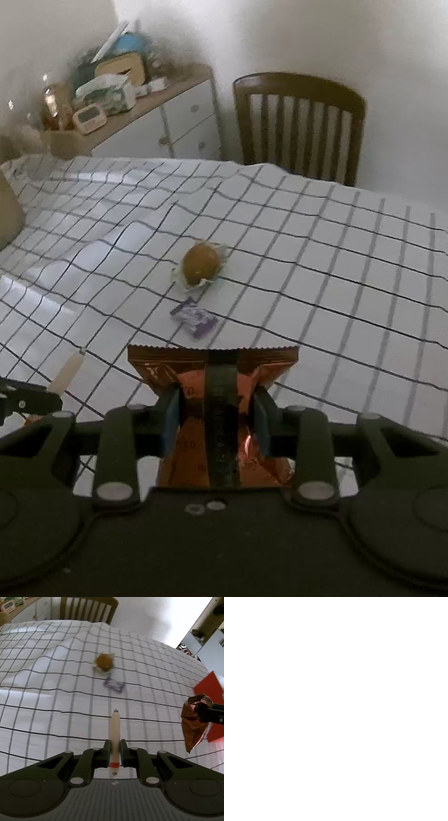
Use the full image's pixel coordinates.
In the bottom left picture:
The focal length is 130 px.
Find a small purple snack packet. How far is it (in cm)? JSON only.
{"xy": [113, 684], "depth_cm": 28.9}
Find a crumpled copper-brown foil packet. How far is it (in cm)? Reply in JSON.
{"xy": [191, 728], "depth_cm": 16.5}
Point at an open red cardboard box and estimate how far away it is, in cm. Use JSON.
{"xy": [209, 688], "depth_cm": 33.3}
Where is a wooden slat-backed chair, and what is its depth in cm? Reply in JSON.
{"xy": [88, 607], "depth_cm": 75.0}
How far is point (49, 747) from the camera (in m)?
0.20
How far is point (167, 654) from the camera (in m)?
0.46
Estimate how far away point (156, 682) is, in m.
0.35
